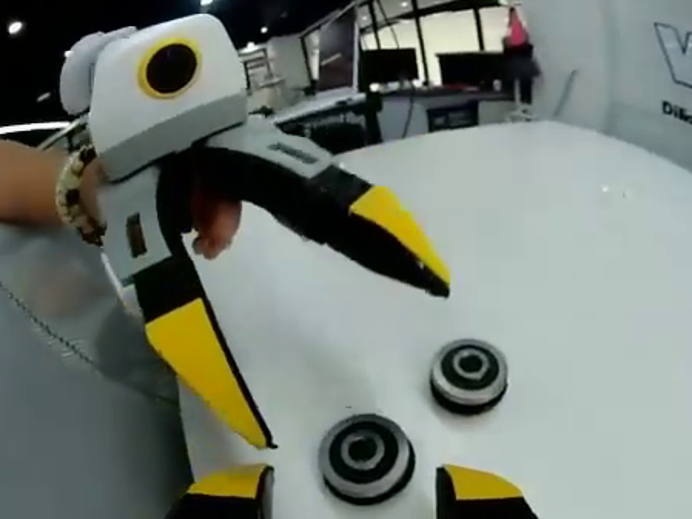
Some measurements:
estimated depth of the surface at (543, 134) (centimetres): 70.8
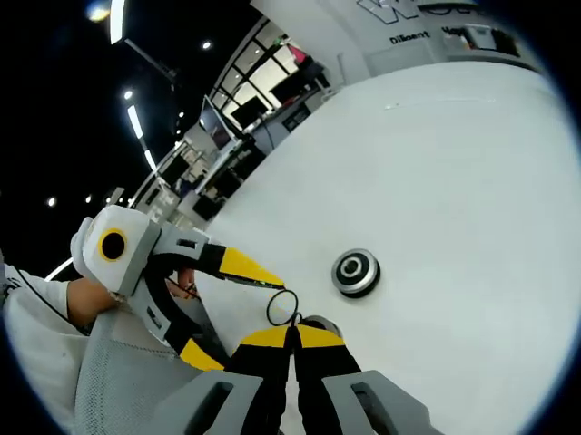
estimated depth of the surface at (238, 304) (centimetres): 25.0
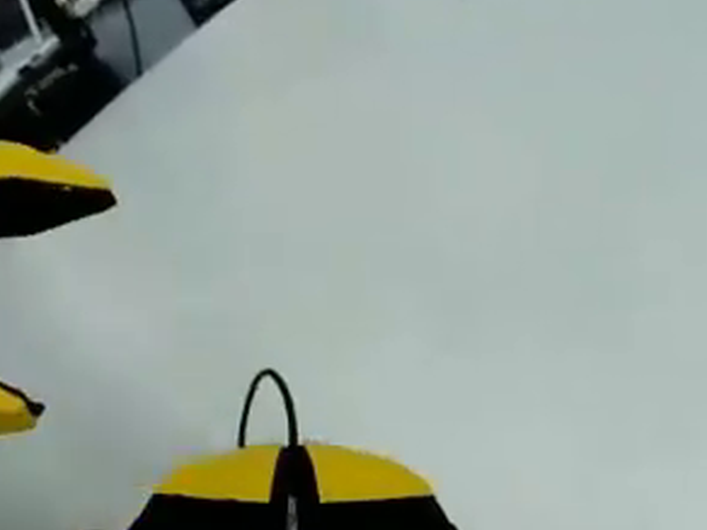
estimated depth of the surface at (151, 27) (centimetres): 173.8
